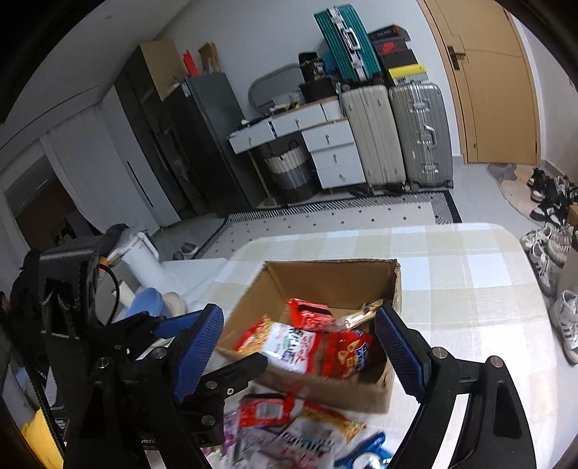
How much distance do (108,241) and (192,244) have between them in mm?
847

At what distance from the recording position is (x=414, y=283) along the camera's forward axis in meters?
0.33

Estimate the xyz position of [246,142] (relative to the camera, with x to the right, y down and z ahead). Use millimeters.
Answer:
(-424, -858, 1593)

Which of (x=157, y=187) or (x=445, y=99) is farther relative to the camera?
(x=157, y=187)

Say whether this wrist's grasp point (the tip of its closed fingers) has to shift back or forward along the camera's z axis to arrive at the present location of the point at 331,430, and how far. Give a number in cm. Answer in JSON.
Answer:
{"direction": "forward", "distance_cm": 3.9}

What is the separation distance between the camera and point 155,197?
8.656ft

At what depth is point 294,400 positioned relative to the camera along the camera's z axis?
23.3 centimetres

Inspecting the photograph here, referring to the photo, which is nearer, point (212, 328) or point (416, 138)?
point (212, 328)

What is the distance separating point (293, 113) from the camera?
135.0cm

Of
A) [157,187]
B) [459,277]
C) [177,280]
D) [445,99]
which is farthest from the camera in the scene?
[157,187]

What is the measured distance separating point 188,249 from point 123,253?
1179 millimetres

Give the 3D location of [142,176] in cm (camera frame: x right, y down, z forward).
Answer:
(-224.2, -103.8, 244.6)

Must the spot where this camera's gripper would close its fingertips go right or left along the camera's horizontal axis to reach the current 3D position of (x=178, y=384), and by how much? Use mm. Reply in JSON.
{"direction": "left", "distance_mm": 44}

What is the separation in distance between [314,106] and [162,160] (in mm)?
1953

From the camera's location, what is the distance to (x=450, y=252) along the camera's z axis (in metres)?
0.34

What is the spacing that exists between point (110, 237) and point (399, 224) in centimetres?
229.8

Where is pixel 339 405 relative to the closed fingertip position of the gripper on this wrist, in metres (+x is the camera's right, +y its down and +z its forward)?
(0.044, 0.140, 0.073)

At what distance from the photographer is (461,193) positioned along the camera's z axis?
1162 millimetres

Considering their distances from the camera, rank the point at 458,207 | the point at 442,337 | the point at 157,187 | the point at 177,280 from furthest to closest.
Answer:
1. the point at 157,187
2. the point at 458,207
3. the point at 177,280
4. the point at 442,337

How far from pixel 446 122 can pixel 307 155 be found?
1112mm

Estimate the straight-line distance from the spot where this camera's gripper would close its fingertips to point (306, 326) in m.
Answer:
0.17

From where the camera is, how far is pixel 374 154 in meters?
1.35

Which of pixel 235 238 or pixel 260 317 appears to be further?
pixel 235 238

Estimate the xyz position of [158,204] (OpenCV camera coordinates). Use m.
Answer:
(-2.053, -0.656, 2.715)

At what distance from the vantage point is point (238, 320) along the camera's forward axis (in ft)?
0.89

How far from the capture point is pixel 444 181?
1245 mm

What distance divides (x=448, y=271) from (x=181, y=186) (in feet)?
8.99
